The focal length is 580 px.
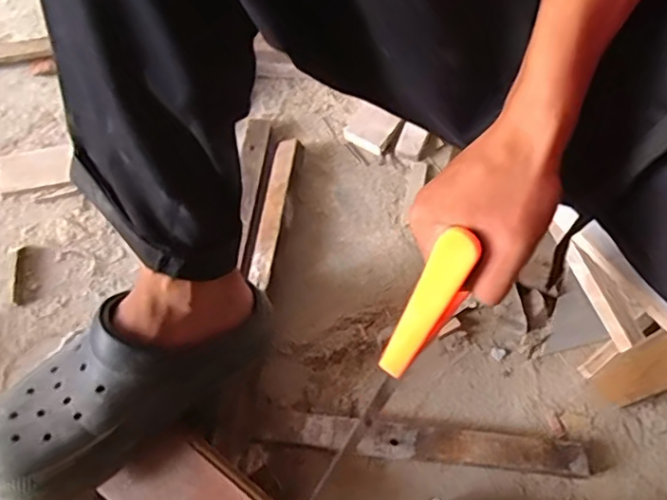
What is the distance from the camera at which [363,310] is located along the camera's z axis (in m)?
0.667

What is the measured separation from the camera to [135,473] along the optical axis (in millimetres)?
513

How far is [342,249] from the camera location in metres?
0.706

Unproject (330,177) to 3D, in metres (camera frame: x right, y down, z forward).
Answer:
(-0.003, -0.092, 0.744)

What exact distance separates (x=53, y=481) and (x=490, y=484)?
404 millimetres

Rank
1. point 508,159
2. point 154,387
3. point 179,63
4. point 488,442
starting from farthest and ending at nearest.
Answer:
point 488,442
point 154,387
point 179,63
point 508,159

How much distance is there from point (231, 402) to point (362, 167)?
34.2cm

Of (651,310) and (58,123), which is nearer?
(651,310)

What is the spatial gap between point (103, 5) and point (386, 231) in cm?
44.8

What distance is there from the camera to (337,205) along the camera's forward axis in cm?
73.1

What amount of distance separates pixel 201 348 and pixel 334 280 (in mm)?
209

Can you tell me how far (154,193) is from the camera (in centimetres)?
42.3

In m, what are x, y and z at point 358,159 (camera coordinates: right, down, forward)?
(0.033, -0.117, 0.757)

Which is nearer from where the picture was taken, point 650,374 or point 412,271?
point 650,374

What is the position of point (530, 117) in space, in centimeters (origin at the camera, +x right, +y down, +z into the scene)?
(10.6, -7.1, 31.0)

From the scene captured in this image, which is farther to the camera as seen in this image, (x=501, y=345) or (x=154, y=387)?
(x=501, y=345)

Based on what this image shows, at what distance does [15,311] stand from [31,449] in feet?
0.870

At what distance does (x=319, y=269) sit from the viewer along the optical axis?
68.8cm

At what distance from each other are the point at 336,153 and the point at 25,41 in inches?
17.98

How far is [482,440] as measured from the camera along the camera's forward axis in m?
0.578

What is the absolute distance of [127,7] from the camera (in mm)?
328

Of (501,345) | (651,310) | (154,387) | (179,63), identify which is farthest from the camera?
(501,345)

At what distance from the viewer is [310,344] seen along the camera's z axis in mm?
644
